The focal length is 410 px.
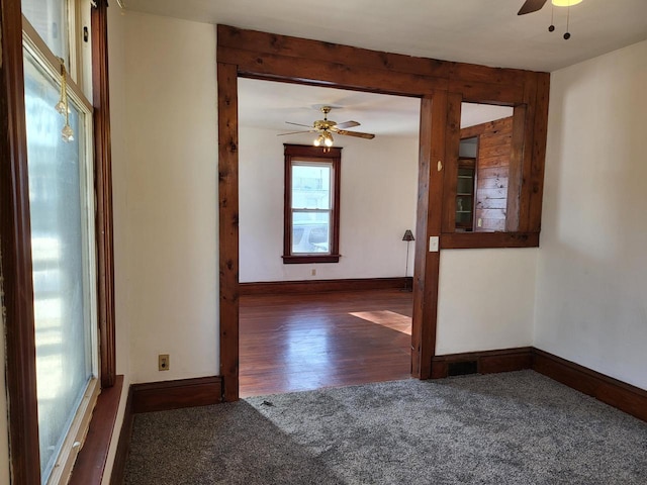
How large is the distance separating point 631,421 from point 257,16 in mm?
3423

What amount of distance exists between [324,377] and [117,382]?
1665 mm

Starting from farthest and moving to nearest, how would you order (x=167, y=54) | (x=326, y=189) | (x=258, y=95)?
(x=326, y=189)
(x=258, y=95)
(x=167, y=54)

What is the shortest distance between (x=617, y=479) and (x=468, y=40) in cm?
265

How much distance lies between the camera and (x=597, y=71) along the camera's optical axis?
2.97 meters

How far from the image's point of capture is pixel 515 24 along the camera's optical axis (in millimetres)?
2482

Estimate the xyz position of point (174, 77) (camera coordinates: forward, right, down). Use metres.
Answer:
(2.53, -0.91, -1.01)

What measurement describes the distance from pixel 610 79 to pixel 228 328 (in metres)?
3.15

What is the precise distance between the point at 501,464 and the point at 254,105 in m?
4.14

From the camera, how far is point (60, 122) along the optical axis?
4.28ft

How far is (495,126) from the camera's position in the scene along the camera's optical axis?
5.20 metres

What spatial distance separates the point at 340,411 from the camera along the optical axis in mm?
2689

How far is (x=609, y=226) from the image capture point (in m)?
2.91

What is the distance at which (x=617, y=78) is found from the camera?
9.33ft

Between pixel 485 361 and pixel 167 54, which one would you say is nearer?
pixel 167 54

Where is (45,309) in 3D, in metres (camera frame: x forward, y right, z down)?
(1.11, -0.74, 0.18)

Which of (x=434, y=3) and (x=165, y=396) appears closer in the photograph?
(x=434, y=3)

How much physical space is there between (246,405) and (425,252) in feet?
5.59

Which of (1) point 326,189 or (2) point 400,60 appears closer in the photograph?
(2) point 400,60

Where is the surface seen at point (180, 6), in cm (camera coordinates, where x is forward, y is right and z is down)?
(234, -81, -134)

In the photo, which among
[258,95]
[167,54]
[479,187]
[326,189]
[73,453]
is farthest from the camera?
[326,189]

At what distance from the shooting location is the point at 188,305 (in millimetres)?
2682

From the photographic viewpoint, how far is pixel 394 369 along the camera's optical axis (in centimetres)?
348
